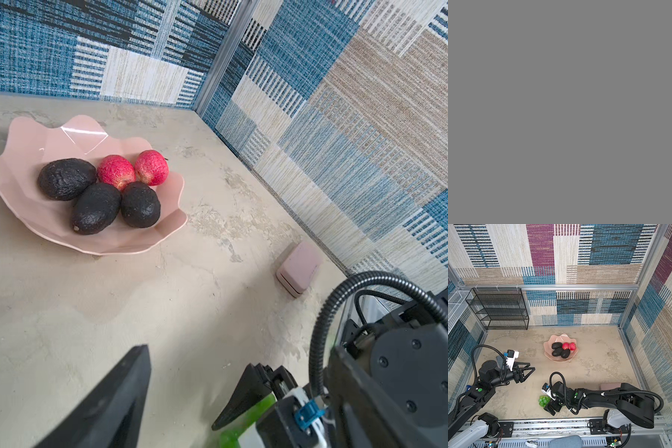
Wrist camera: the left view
How far above or below the gripper's pointing line is the pale-pink scalloped fruit bowl at pixel (20, 156) in the wrist camera image? (in cm)
0.7 cm up.
Could you work out how far sideways the hand needs to shift to line up with the pale-pink scalloped fruit bowl at pixel (20, 156)? (in cm)
27.9 cm left.
How far ahead of your fingertips is the pale-pink scalloped fruit bowl at pixel (20, 156), counting only the way the gripper faces? (in cm)
Approximately 26.9 cm.
